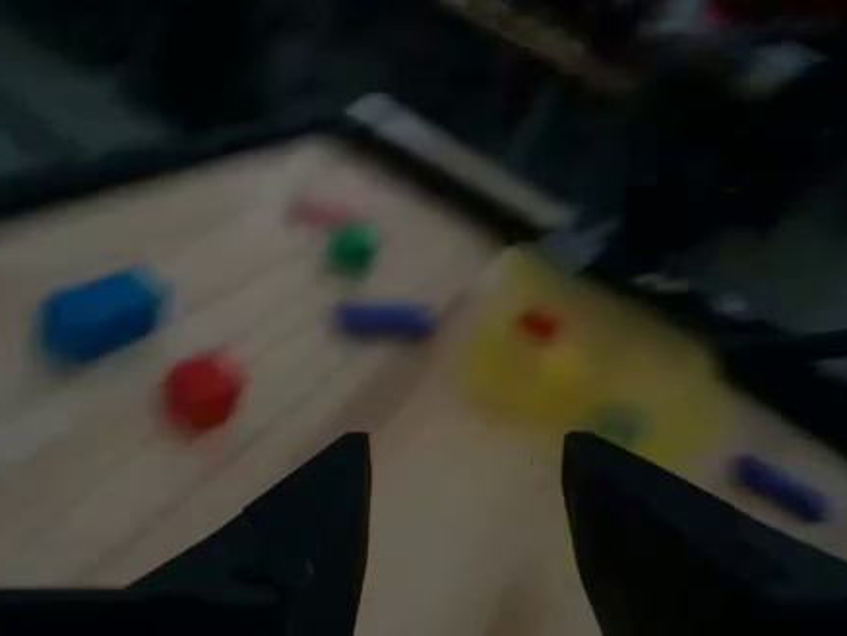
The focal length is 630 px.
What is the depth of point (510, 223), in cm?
68.8
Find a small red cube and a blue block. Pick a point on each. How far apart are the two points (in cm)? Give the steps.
Small red cube: at (204, 384), depth ≈ 32.8 cm
Blue block: at (101, 313), depth ≈ 33.9 cm
Gap across the image ≈ 7.1 cm
Depth gap = 33.9 - 32.8 = 1.1 cm
Total distance = √(gap across the image² + depth gap²) = √(7.1² + 1.1²) = 7.2 cm
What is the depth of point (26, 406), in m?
0.311
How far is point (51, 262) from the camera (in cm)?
39.3
